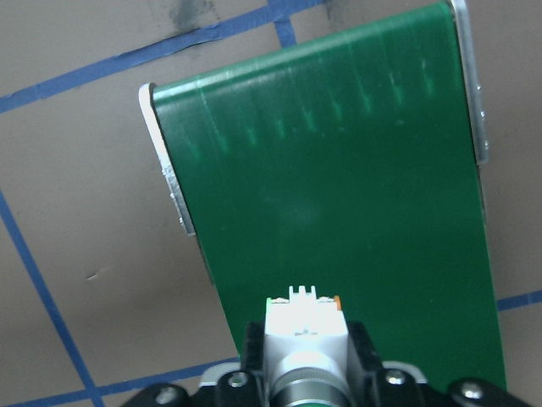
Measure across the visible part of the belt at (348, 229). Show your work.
Real size ≈ 15.1 cm
Edges: (208, 270), (481, 192)
Size in pixels = sqrt((481 - 208)^2 + (270 - 192)^2) = 284 px
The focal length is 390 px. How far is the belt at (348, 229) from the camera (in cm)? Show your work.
Depth = focal length * real size / size in pixels = 390 * 15.1 / 284 = 20.7 cm
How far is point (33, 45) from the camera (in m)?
0.26
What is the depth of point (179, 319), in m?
0.31
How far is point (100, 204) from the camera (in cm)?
29.0
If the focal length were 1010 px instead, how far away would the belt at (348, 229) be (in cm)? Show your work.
Depth = focal length * real size / size in pixels = 1010 * 15.1 / 284 = 53.7 cm
